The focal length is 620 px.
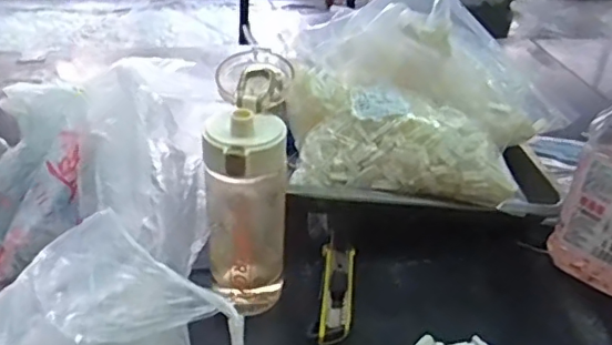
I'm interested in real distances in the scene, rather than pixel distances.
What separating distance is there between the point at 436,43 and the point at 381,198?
6.37 inches

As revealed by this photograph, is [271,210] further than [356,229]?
No

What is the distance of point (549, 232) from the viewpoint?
2.212 feet

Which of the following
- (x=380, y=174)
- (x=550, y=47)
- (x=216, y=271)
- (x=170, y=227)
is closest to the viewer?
(x=170, y=227)

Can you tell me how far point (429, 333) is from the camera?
21.64 inches

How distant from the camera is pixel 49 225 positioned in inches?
21.80

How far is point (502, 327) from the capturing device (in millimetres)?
581

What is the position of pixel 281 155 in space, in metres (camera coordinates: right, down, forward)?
(-0.021, -0.014, 0.514)

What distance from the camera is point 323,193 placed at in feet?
1.994

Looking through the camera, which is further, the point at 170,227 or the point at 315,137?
the point at 315,137

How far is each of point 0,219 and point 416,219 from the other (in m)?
0.423

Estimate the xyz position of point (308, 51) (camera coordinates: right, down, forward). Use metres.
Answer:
(0.003, -0.131, 0.677)

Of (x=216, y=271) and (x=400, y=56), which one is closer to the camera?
(x=216, y=271)

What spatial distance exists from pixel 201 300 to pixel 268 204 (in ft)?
0.454

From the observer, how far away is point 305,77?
65.4cm

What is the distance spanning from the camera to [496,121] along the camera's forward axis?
0.644 meters

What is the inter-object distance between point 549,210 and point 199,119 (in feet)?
1.275

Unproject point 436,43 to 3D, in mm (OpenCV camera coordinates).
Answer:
(129, -127, 617)

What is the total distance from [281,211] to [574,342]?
0.292 m

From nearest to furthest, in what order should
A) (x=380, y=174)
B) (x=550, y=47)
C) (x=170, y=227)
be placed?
(x=170, y=227), (x=380, y=174), (x=550, y=47)

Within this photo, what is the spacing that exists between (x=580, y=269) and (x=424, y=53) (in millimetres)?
267

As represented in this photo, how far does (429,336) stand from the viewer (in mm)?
543

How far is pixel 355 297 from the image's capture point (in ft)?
1.935
